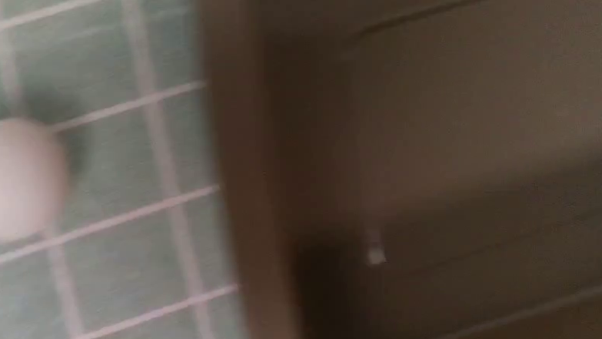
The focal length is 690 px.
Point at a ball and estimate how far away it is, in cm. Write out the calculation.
Location: (6, 179)
Opposite edges: (7, 119), (7, 242)
Size in pixels = 242 − 119 = 123 px
Physical size ≈ 4.1 cm
Distance = focal length × physical size ÷ size in pixels = 690 × 4.1 ÷ 123 = 23.0 cm
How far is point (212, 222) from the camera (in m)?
0.272
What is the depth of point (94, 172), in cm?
26.3
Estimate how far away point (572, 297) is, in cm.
30.0
